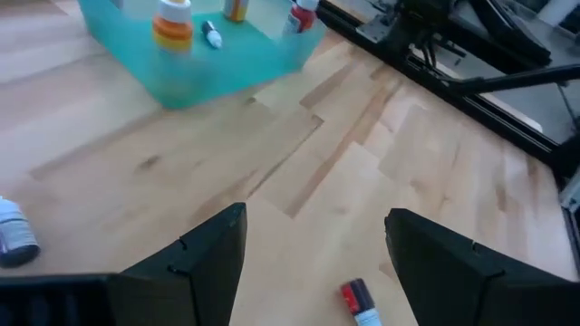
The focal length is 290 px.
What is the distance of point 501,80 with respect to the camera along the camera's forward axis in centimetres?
50.6

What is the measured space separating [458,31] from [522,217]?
0.37 meters

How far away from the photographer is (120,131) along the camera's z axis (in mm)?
265

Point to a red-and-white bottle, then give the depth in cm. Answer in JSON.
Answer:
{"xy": [360, 303], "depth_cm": 22.5}

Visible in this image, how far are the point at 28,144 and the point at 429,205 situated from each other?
0.40 m

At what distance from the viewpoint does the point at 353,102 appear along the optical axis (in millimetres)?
443

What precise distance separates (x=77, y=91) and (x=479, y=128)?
62.1 cm

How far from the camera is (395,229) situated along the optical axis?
97mm

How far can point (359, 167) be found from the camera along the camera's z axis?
35.3cm

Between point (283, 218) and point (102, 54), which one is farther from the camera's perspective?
point (102, 54)

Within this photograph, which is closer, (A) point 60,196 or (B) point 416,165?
(A) point 60,196

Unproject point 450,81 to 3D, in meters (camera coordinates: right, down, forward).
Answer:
(0.302, -0.163, 0.556)

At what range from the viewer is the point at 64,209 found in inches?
8.15

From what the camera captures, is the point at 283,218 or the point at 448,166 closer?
the point at 283,218

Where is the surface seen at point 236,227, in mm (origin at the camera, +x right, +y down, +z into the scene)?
(-17, 19, 89)

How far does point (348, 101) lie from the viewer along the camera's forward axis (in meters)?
0.44

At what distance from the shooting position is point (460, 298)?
0.07 meters

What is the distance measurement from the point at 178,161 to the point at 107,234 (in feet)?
0.28
